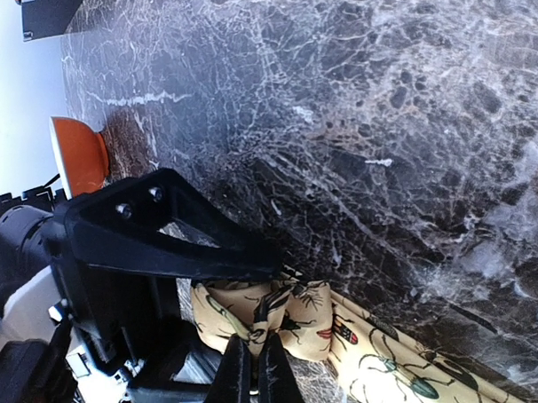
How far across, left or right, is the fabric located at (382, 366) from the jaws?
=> About 4.3 cm to the right, I think.
